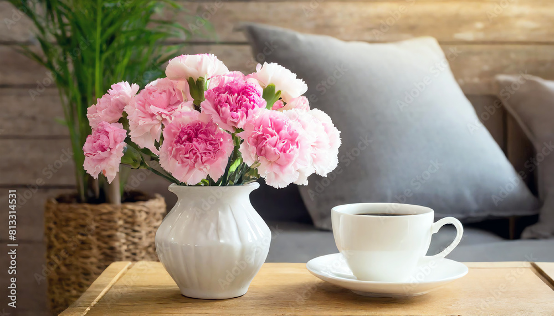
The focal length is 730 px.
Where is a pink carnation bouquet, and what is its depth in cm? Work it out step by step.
Position in the image: (211, 127)
Endpoints: (90, 122), (338, 131)
Span in pixels = sqrt((338 - 90)^2 + (131 - 122)^2) = 248 px
Real span ≈ 23.0 cm
Distance = focal length * real span / span in pixels = 730 * 23.0 / 248 = 67.7 cm
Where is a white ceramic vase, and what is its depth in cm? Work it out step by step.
Position in the image: (213, 241)
Endpoints: (209, 299), (217, 187)
Span in pixels = sqrt((217 - 209)^2 + (299 - 187)^2) = 112 px
Real span ≈ 11.0 cm
Distance = focal length * real span / span in pixels = 730 * 11.0 / 112 = 71.7 cm
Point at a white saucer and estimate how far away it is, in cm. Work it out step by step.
Position in the image: (385, 289)
Endpoints: (308, 270), (466, 273)
Span in pixels = sqrt((466 - 308)^2 + (273 - 270)^2) = 158 px
Real span ≈ 16.1 cm
Distance = focal length * real span / span in pixels = 730 * 16.1 / 158 = 74.4 cm
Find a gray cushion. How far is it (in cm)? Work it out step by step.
Position in the image: (396, 128)
Endpoints: (247, 24), (524, 215)
Span in pixels = sqrt((524 - 247)^2 + (215 - 24)^2) = 336 px
Real span ≈ 50.4 cm
Distance = focal length * real span / span in pixels = 730 * 50.4 / 336 = 109.5 cm
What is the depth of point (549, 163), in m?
1.11
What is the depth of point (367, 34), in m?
1.46
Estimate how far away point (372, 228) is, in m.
0.71
